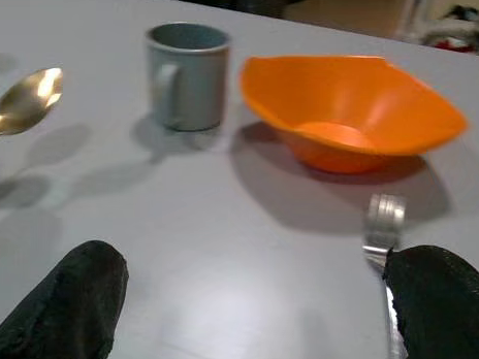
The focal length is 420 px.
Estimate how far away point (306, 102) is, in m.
0.436
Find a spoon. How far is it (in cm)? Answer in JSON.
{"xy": [32, 97], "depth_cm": 31.6}
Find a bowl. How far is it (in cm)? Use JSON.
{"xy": [348, 112], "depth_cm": 43.4}
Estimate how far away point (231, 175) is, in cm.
37.2
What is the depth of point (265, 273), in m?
0.290
